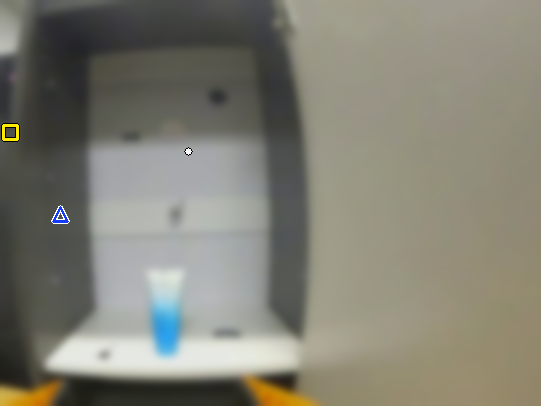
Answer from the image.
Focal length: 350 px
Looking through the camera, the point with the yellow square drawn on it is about 16.6cm away.
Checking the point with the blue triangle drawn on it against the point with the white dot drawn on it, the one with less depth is the point with the blue triangle drawn on it.
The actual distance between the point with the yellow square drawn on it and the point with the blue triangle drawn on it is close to 9.2cm.
